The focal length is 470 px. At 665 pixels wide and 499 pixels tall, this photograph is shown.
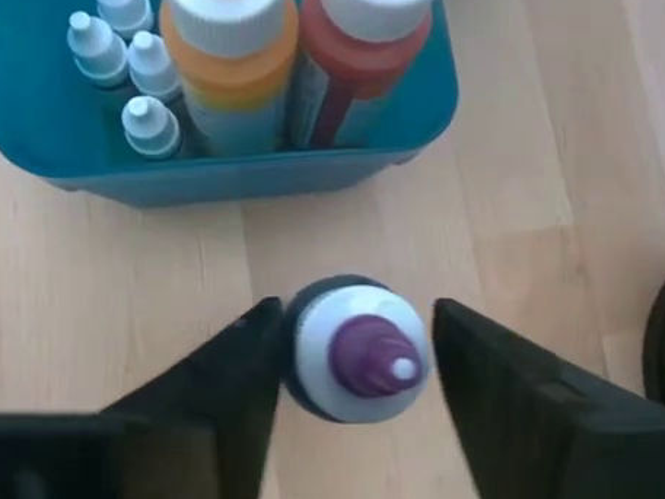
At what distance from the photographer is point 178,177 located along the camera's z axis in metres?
0.137

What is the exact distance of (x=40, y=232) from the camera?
0.177 metres

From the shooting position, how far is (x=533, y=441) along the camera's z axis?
68 millimetres

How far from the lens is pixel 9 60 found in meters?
0.128

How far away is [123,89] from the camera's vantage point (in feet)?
0.551

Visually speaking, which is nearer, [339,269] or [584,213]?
[339,269]

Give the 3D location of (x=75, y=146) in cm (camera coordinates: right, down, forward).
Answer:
(-8.7, -3.5, 15.5)

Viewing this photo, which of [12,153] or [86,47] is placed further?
[86,47]

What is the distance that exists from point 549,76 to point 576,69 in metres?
0.016

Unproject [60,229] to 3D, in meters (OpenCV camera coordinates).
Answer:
(-0.106, -0.008, 0.178)

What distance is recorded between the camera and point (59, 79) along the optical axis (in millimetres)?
152

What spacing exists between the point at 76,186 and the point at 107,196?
0.022 metres

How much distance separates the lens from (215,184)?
0.499 feet

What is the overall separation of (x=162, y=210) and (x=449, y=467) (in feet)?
0.505

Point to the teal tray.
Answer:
(280, 175)

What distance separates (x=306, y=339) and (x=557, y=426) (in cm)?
4.5

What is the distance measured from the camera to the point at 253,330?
0.086 m

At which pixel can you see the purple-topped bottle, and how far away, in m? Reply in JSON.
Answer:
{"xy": [353, 355], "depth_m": 0.085}

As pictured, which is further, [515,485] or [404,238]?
[404,238]
